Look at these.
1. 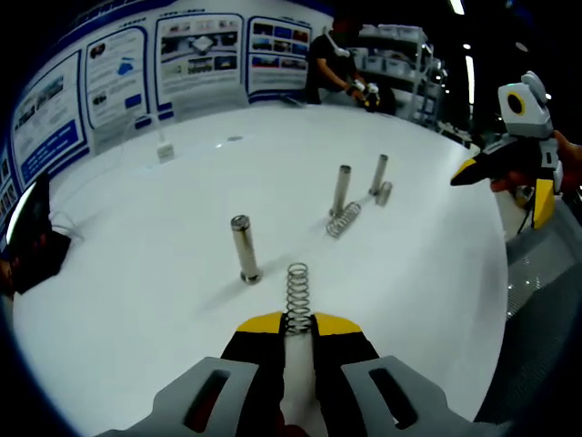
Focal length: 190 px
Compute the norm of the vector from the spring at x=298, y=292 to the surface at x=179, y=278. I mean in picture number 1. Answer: 4.0in
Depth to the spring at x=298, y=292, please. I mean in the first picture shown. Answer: 5.3in
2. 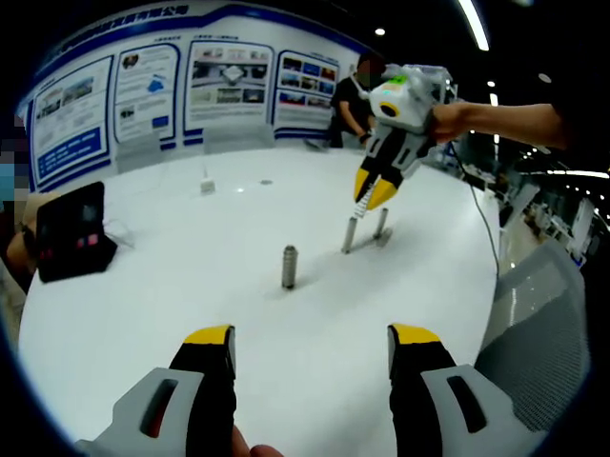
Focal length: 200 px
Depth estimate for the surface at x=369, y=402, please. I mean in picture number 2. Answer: 4.8in
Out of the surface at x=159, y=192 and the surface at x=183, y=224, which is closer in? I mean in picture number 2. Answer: the surface at x=183, y=224
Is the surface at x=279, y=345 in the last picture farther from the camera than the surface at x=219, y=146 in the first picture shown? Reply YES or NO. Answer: NO
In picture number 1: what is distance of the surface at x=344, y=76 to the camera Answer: 44.3in
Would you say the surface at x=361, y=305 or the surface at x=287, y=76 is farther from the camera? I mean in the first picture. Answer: the surface at x=287, y=76
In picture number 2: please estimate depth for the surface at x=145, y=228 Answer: 11.9in
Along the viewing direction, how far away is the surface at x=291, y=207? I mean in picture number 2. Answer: 16.8in
